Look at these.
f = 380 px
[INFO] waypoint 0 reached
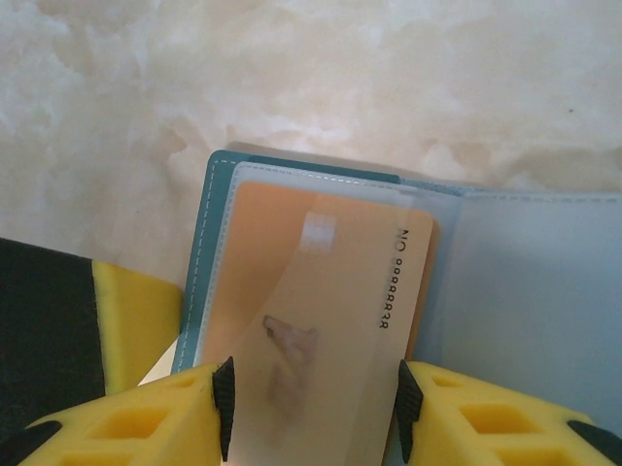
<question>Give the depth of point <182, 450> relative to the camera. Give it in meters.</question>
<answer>Approx. 0.065 m</answer>
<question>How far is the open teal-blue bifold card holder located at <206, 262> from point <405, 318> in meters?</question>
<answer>Approx. 0.061 m</answer>
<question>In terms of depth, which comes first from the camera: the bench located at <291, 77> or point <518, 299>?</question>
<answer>Point <518, 299></answer>
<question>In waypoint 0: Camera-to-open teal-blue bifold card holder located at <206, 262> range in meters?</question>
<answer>Approx. 0.116 m</answer>
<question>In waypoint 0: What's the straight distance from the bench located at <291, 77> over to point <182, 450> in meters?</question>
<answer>Approx. 0.103 m</answer>
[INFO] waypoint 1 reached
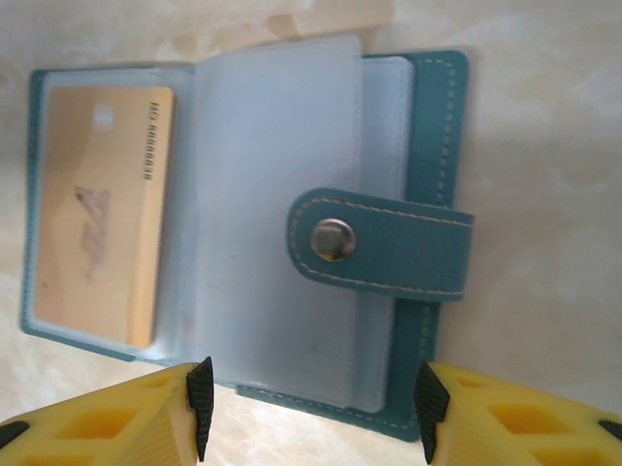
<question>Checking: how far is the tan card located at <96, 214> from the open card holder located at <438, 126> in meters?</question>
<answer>Approx. 0.113 m</answer>
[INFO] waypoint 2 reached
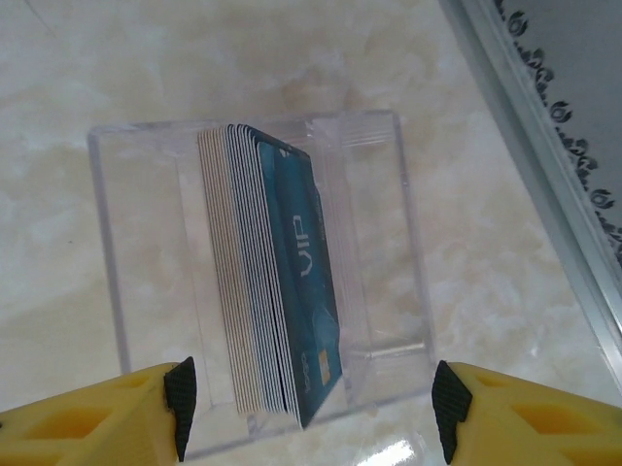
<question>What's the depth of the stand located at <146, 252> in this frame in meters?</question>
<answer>Approx. 0.172 m</answer>
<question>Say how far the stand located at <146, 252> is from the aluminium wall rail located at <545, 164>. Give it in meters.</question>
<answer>Approx. 0.240 m</answer>
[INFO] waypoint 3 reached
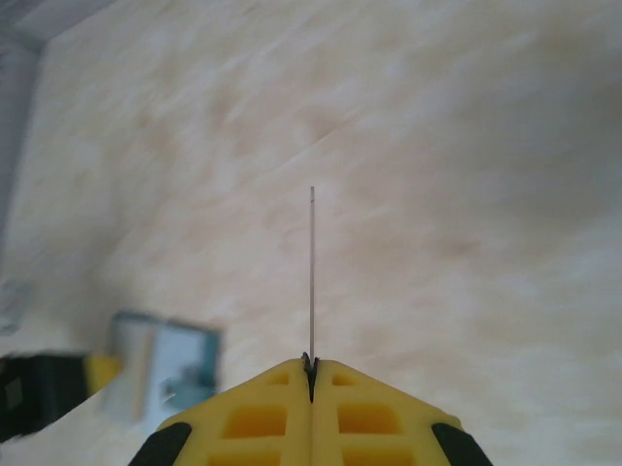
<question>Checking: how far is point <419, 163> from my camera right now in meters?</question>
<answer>Approx. 0.252 m</answer>
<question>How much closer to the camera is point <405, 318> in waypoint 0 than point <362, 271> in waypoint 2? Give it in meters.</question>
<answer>0.090 m</answer>
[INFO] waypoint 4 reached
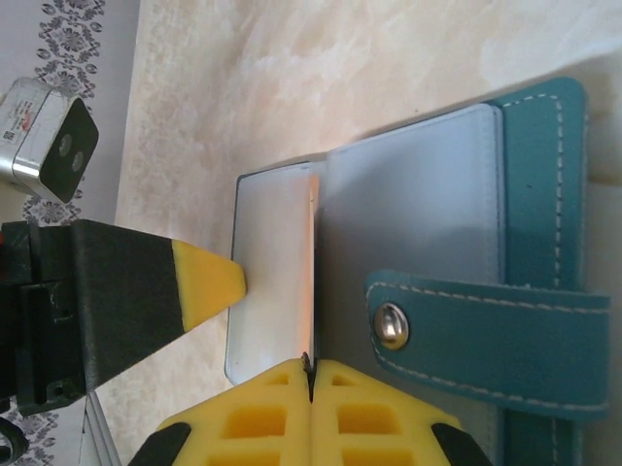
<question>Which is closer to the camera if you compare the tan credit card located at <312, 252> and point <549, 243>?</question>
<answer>Point <549, 243></answer>
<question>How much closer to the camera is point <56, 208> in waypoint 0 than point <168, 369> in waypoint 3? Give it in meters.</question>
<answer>0.191 m</answer>
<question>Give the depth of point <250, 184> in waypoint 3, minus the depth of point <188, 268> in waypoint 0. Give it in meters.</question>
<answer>0.207 m</answer>
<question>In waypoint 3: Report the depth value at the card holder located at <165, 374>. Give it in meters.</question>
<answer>Approx. 0.342 m</answer>
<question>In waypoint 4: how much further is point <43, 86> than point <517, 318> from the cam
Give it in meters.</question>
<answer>Approx. 0.075 m</answer>
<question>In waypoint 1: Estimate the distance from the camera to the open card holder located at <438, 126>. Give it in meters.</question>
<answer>Approx. 0.103 m</answer>
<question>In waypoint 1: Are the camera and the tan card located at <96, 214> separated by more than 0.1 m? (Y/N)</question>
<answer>Y</answer>
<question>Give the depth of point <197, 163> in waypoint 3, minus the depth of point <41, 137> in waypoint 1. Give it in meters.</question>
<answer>0.233 m</answer>
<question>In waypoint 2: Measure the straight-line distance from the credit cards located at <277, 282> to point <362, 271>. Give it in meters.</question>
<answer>Approx. 0.080 m</answer>
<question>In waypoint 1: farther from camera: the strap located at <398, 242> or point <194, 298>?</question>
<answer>Point <194, 298></answer>
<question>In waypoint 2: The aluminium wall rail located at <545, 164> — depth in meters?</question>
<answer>Approx. 0.241 m</answer>
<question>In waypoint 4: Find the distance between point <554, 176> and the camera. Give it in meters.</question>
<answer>Approx. 0.076 m</answer>
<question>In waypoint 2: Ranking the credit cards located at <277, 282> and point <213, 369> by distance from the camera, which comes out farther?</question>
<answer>Point <213, 369></answer>
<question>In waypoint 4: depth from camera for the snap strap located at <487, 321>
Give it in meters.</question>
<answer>Approx. 0.073 m</answer>
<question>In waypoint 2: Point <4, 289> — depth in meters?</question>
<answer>Approx. 0.166 m</answer>
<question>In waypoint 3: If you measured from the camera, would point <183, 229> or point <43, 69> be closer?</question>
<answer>Point <183, 229></answer>
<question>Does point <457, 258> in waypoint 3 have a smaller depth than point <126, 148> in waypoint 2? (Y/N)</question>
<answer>N</answer>
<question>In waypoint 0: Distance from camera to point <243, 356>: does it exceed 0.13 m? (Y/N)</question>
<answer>N</answer>
